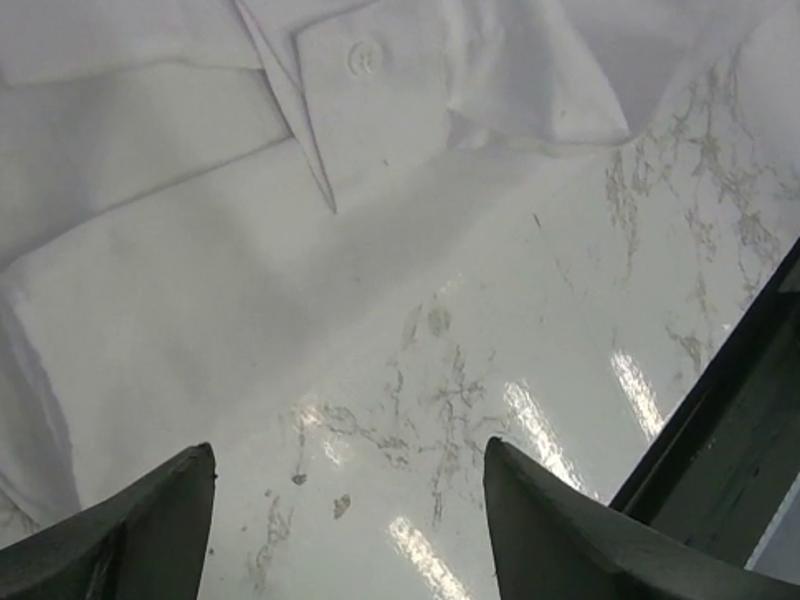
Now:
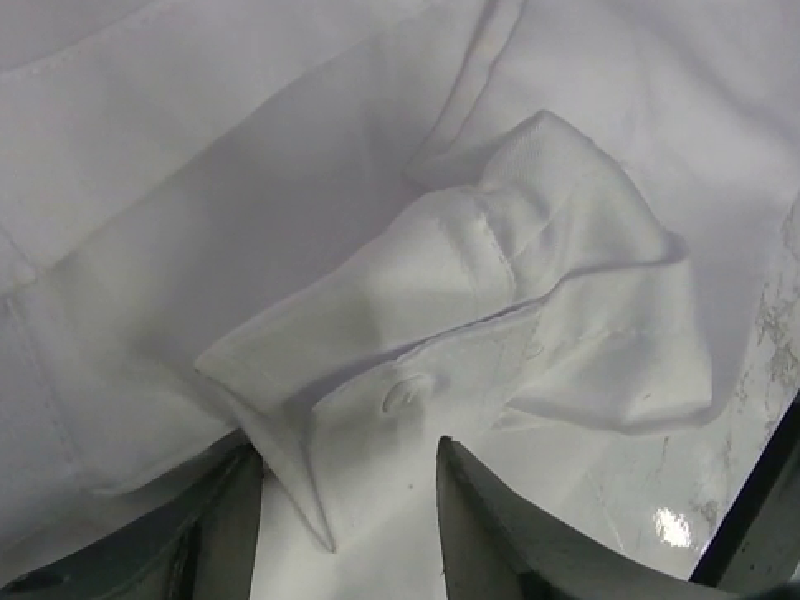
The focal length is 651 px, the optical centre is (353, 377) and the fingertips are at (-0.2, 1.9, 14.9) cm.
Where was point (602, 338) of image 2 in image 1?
[501, 36]
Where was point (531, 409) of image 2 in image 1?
[470, 113]
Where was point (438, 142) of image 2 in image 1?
out of view
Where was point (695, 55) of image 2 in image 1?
out of view
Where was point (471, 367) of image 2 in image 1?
[403, 41]
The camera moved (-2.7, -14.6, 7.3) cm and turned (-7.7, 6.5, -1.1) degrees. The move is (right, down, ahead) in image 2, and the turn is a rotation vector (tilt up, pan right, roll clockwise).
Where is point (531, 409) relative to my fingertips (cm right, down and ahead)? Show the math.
In image 1: (470, 113)
Lens distortion: small
With the camera's turn undone = (470, 113) rotated by (7.7, -6.5, 1.1) degrees = (406, 11)
Parallax in y = 11 - 409 = -398 px
Pixels from centre = 11 - 377 = -366 px
Depth = (focal length × move down - pixels from centre × move ahead) / parallax = (651 × (-14.6) - (-366) × 7.3) / (-398) = (-9504.6 - (-2671.8)) / (-398) = -6832.8 / (-398) = 17.2 cm
Right of the camera = (x - centre x) × depth / focal length = (531 - 353) × 17.2 / 651 = 4.7 cm
Down from the camera = (y - centre y) × depth / focal length = (409 - 377) × 17.2 / 651 = 0.8 cm
From the fingertips = (right, down, depth) - fingertips = (4.7, 0.8, 17.2) - (-0.2, 1.9, 14.9) = (4.9, -1.1, 2.3) cm
If I closed now, would that point be between the fingertips? no
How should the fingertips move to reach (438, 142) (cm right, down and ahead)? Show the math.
In image 1: out of view, so can't triangulate
Estimated depth ≈ 16.1 cm
Right of the camera = (x - centre x) × depth / focal length = (438 - 353) × 16.1 / 651 = 2.1 cm
Down from the camera = (y - centre y) × depth / focal length = (142 - 377) × 16.1 / 651 = -5.8 cm
From the fingertips = (right, down, depth) - fingertips = (2.1, -5.8, 16.1) - (-0.2, 1.9, 14.9) = (2.3, -7.7, 1.2) cm
If I closed now, would that point be between the fingertips? no
